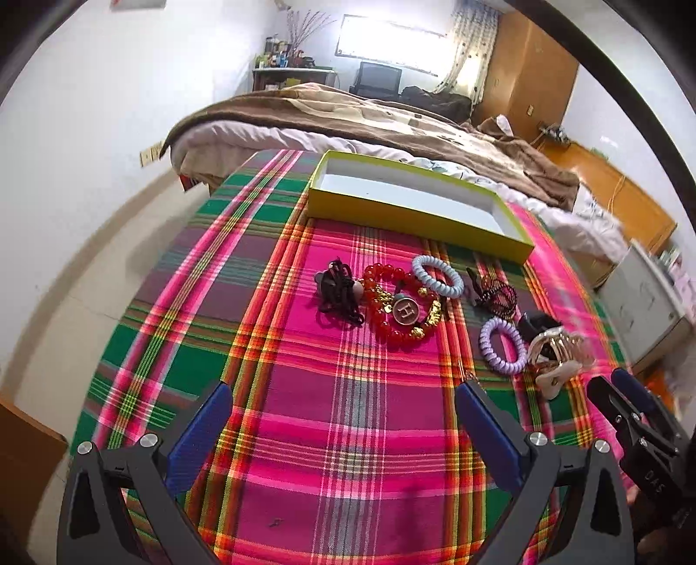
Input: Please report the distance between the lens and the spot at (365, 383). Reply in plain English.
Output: Estimated at 162mm.
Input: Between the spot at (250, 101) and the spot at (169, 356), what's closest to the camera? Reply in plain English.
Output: The spot at (169, 356) is closest.
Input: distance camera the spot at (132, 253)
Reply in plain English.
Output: It's 876mm away.
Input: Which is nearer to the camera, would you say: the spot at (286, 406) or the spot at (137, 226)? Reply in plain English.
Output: the spot at (286, 406)
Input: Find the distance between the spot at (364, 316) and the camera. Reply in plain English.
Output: I'd say 197mm.
